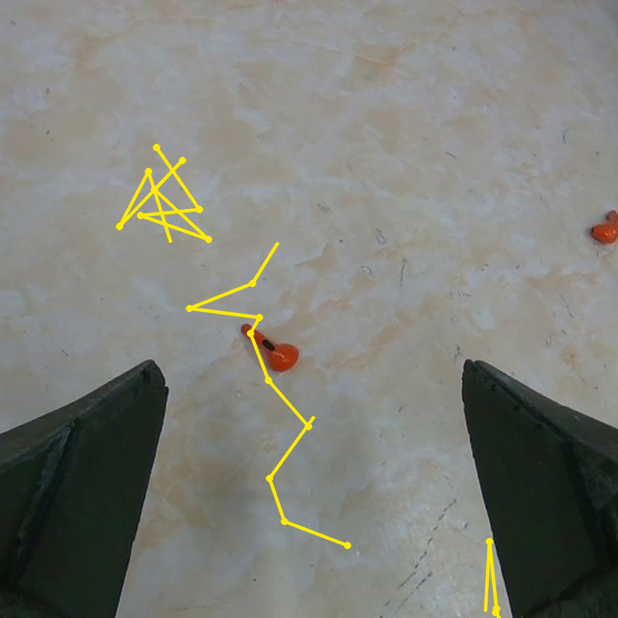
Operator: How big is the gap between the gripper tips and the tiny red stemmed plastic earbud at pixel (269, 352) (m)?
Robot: 0.098
